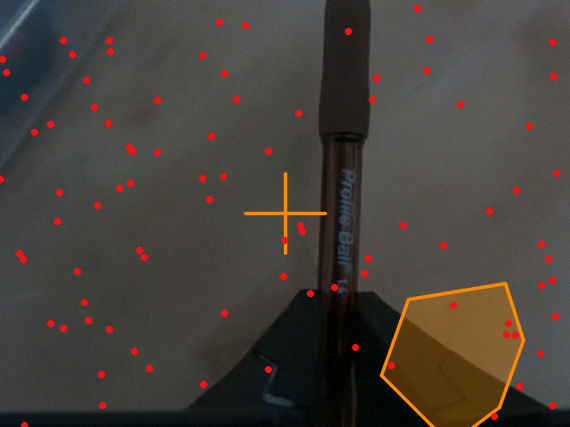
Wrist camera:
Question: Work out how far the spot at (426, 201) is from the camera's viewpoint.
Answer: About 0.129 m

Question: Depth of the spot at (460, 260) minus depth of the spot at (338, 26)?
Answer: About 0.024 m

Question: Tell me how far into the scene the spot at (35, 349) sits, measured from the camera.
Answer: About 0.109 m

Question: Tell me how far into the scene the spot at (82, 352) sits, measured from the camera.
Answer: About 0.110 m

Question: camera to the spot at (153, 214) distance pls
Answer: About 0.118 m

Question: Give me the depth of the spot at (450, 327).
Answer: About 0.125 m

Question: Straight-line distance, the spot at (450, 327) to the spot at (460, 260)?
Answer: About 0.018 m

